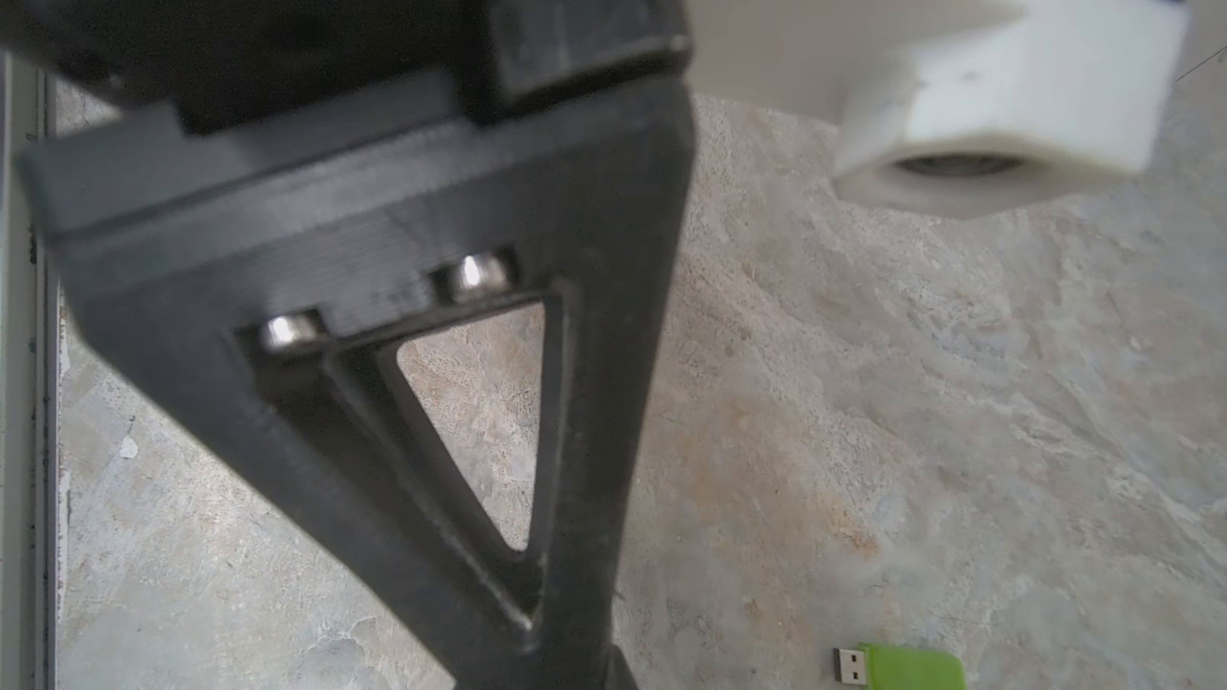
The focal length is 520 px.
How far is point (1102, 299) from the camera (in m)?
0.301
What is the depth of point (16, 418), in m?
0.205
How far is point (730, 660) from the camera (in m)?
0.212
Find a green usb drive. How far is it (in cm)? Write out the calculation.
Position in the image: (911, 675)
Edge pixels: (834, 666), (964, 681)
Apparent size = √((964 − 834)² + (681 − 666)²) = 131 px
Physical size ≈ 5.3 cm
Distance = focal length × physical size ÷ apparent size = 520 × 5.3 ÷ 131 = 21.0 cm
